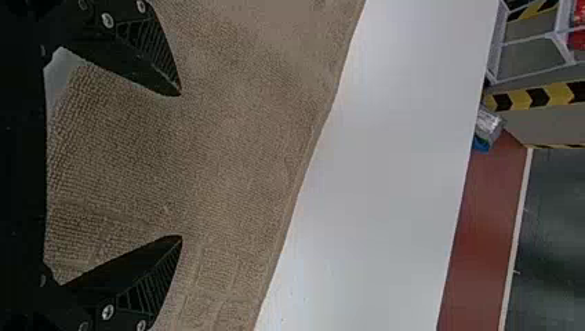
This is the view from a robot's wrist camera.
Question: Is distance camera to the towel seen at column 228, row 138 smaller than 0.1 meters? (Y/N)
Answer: N

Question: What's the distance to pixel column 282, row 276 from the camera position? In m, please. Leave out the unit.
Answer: 0.246

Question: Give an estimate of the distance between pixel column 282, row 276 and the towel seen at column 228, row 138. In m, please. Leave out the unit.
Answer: 0.121

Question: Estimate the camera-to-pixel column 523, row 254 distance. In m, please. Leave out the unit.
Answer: 2.511

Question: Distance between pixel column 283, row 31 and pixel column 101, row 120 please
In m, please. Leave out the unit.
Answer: 0.149

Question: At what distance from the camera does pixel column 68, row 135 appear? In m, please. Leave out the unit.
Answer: 0.163

